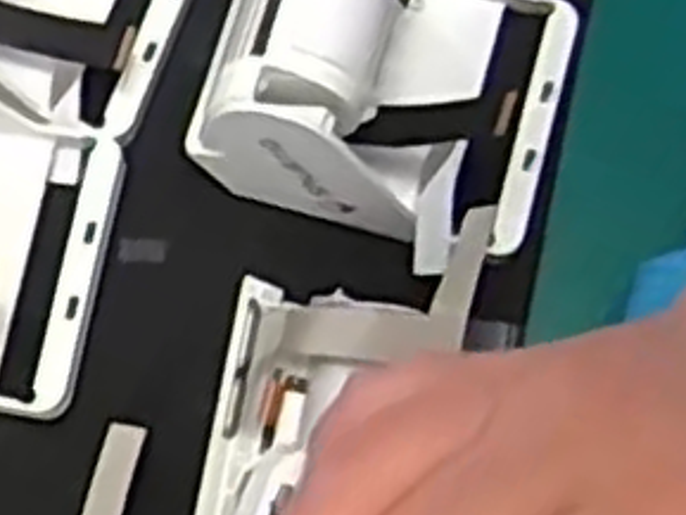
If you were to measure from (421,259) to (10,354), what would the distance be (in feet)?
0.414

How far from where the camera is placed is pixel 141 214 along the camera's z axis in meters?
0.457

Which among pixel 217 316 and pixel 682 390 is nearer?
pixel 682 390

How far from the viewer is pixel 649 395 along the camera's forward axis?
0.249 metres

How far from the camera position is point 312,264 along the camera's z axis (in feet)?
1.439

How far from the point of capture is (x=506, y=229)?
443 millimetres

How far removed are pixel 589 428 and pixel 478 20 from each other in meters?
0.255

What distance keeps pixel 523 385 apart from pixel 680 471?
30mm

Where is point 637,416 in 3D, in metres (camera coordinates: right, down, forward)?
(0.049, 0.027, 0.246)

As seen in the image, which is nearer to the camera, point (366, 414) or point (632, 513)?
point (632, 513)

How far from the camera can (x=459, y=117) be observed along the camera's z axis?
41.9 cm

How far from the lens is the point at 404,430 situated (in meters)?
0.254

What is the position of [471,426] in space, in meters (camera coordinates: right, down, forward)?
(0.022, 0.029, 0.250)

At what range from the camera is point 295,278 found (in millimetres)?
434

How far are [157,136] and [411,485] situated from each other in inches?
9.70

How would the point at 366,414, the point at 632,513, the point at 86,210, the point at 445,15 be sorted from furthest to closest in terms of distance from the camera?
the point at 445,15
the point at 86,210
the point at 366,414
the point at 632,513

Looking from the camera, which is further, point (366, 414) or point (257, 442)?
point (257, 442)

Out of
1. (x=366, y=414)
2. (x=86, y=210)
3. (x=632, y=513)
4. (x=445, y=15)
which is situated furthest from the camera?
(x=445, y=15)

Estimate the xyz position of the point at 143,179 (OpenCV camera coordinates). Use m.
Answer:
(-0.065, -0.026, 0.460)

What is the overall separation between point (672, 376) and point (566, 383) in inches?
0.76

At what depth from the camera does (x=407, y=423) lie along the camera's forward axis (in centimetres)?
25.6

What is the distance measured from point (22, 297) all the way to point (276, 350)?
0.085m

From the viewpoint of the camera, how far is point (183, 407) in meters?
0.421
